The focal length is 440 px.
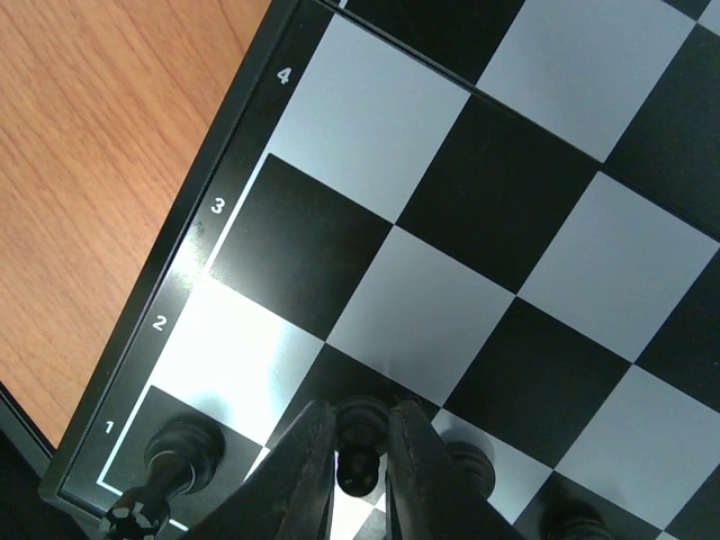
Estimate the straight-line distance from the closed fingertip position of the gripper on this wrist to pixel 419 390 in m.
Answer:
0.02

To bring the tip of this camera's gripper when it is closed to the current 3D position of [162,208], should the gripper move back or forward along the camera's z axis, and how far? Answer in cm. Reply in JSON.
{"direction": "forward", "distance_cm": 2.1}

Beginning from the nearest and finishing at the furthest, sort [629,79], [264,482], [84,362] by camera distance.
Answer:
[264,482], [629,79], [84,362]

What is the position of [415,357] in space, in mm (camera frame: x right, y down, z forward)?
(13, 20, 102)

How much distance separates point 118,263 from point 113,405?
3.7 cm

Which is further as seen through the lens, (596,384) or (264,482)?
(596,384)

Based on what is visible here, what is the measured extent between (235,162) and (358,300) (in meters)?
0.04

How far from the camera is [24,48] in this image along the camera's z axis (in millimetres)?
110

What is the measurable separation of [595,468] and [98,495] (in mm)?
126

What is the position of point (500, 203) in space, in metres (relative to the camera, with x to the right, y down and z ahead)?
(0.030, -0.014, 0.095)

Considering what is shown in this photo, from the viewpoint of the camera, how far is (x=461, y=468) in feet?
0.33

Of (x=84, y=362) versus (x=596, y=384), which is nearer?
(x=596, y=384)

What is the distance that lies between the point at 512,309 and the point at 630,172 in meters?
0.04

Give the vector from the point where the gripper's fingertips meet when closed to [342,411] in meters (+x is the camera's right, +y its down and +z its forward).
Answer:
(-0.005, -0.002, 0.004)

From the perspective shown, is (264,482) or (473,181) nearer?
(264,482)

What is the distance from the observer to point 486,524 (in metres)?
0.05

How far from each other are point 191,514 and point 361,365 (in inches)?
2.42

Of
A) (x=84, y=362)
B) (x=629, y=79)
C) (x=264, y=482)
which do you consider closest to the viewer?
(x=264, y=482)

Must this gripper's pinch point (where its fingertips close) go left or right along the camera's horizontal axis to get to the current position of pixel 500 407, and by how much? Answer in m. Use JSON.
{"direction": "right", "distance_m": 0.032}

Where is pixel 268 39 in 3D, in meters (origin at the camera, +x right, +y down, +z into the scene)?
(-0.019, -0.048, 0.092)

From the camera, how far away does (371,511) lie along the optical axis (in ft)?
0.36

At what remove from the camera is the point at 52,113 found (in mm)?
113

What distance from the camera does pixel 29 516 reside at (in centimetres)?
15.5

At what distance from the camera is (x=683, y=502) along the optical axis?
0.10m

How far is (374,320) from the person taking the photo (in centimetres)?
10.1

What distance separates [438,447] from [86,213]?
0.351ft

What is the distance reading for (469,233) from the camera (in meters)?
0.10
